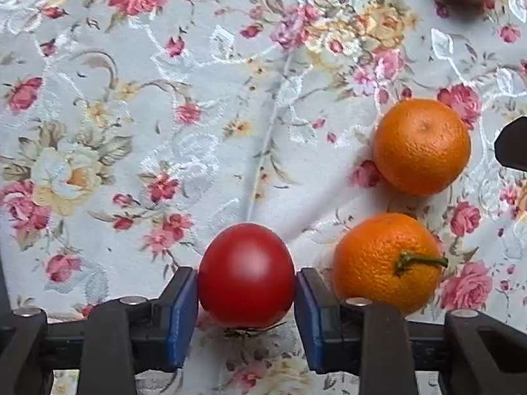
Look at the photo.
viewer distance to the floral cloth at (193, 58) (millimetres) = 206
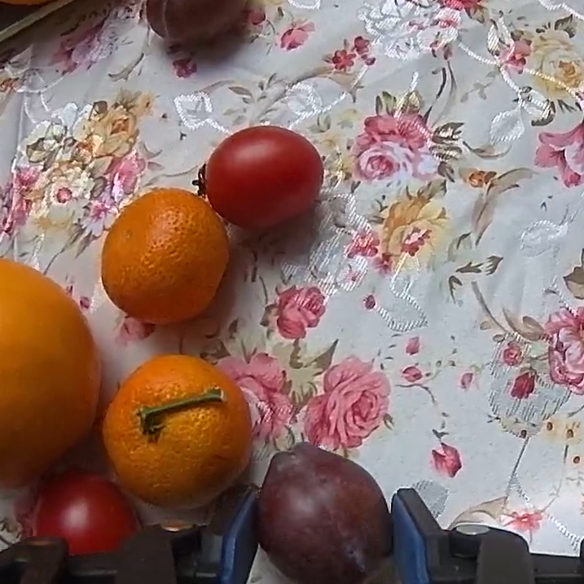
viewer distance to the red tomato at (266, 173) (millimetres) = 170
